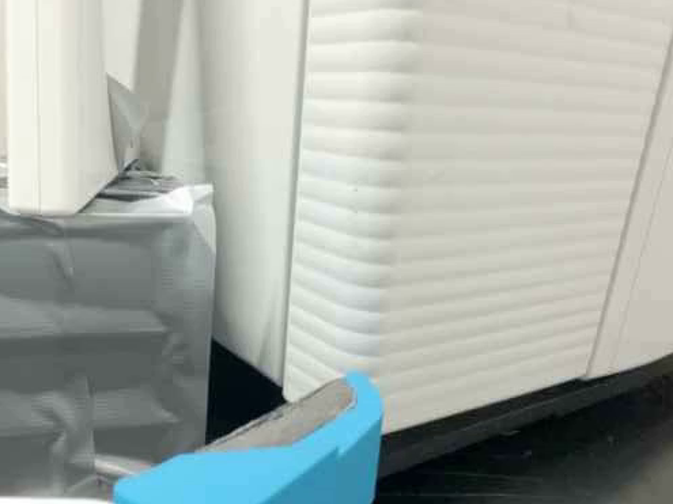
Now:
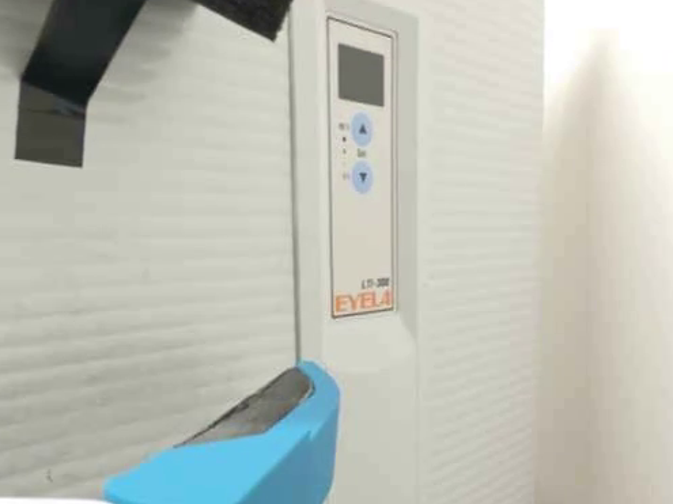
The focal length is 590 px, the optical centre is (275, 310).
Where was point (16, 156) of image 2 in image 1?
out of view
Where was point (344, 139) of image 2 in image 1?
out of view
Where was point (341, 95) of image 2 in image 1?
out of view
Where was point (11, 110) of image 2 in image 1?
out of view
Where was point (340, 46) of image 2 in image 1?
out of view
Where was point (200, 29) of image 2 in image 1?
out of view
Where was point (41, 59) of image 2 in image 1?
out of view
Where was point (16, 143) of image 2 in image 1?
out of view
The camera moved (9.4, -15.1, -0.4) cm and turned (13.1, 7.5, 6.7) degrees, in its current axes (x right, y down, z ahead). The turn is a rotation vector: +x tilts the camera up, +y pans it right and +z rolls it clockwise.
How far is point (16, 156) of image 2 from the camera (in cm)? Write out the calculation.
Same point in image 1: out of view, so can't triangulate
Depth by eye ≈ 12.1 cm
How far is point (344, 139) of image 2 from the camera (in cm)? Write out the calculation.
Same point in image 1: out of view, so can't triangulate
Depth by eye ≈ 16.7 cm
